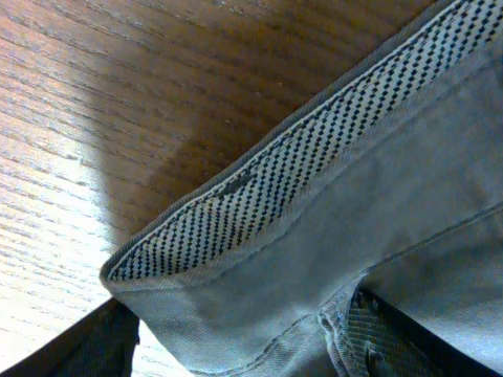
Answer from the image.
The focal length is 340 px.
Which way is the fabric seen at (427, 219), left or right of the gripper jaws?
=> right
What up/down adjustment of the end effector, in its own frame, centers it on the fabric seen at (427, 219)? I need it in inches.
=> up by 1.1
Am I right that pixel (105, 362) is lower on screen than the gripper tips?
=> yes
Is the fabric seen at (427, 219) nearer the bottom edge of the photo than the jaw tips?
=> no
